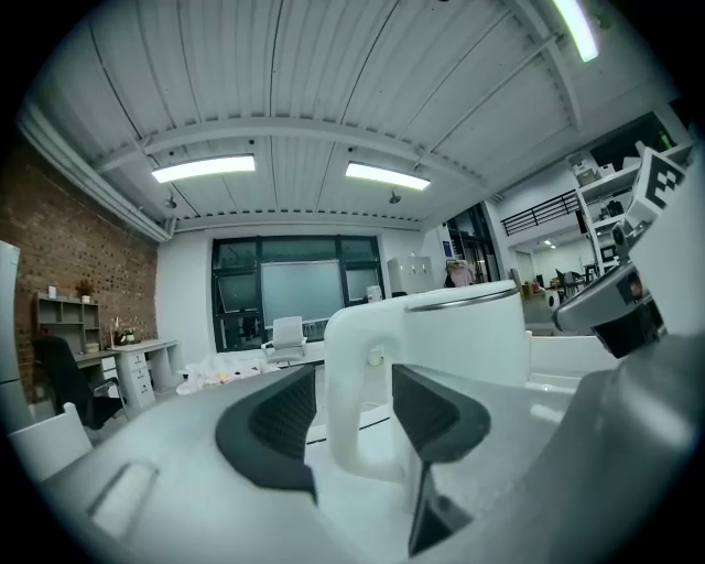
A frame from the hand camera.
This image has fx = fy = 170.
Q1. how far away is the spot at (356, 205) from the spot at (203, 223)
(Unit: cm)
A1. Approximately 292.1 cm.

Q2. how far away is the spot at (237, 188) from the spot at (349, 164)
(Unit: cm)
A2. Approximately 171.8 cm.

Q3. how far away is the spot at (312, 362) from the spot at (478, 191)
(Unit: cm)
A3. Approximately 431.7 cm.

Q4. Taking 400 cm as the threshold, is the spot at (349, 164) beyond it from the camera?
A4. No.

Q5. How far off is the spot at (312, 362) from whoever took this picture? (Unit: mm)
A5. Approximately 2727 mm.

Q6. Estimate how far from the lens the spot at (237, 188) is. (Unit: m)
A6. Approximately 1.952 m.

